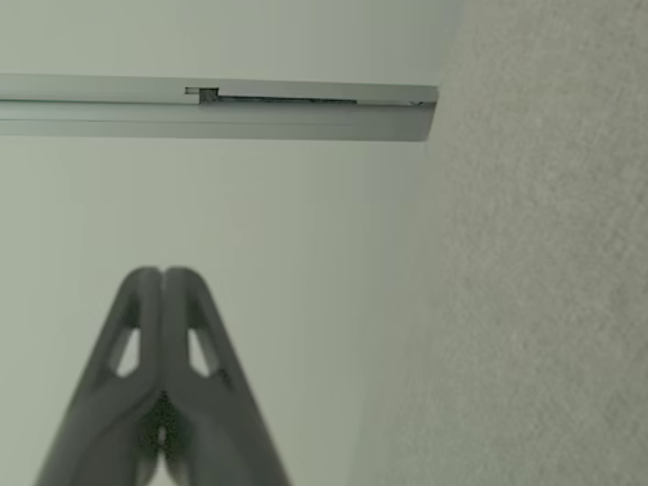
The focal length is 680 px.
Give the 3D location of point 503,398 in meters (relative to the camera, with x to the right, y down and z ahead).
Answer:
(0.073, 0.064, 0.302)

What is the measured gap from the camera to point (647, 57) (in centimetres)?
22.3

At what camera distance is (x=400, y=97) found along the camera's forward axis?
74.6 centimetres

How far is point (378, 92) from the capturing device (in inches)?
28.90

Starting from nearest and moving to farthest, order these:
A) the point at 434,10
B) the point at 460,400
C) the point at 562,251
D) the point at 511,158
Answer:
the point at 562,251 → the point at 511,158 → the point at 460,400 → the point at 434,10

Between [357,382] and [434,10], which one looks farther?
[357,382]

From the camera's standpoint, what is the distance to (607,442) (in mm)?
235

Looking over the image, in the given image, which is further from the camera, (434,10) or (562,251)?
(434,10)

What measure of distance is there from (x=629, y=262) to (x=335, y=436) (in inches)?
33.61

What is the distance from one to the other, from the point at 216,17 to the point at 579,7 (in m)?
0.457

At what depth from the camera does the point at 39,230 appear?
2.446 feet

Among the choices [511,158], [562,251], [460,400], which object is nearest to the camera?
[562,251]

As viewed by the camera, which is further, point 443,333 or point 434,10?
point 434,10

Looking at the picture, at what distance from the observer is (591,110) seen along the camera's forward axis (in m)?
0.250

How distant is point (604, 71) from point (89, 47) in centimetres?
53.1

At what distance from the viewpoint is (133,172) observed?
2.391ft

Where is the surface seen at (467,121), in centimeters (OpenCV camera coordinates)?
(6.9, -6.2, 36.2)

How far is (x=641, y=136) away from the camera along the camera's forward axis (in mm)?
225

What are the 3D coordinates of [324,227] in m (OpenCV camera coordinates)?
(-0.002, -0.019, 0.817)

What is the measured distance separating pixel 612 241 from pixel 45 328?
2.444ft

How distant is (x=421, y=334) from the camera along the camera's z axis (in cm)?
40.5

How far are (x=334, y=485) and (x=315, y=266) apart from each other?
0.431 metres

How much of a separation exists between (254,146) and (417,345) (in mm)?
388
